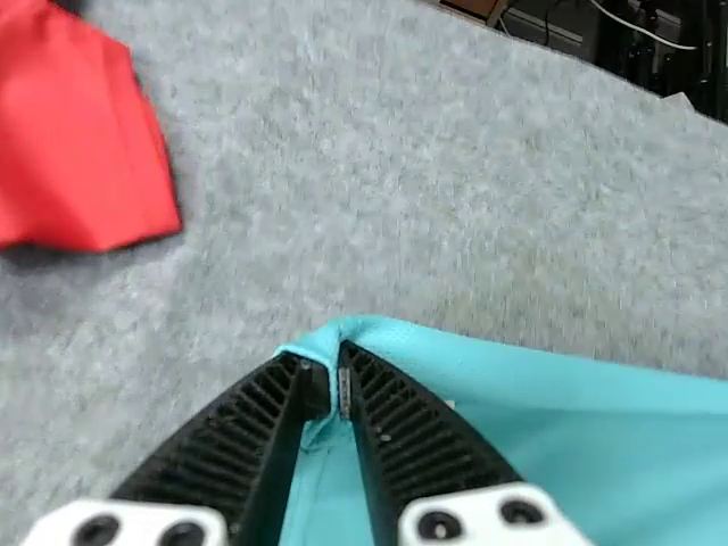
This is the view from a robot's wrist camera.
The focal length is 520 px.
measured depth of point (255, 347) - 26.3 cm
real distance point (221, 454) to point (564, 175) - 29.1 cm
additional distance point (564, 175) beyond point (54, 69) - 5.8 cm
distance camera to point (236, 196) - 29.1 cm
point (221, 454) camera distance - 9.1 cm
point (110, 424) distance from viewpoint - 24.0 cm
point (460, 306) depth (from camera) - 28.6 cm
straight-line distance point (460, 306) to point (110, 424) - 18.5 cm
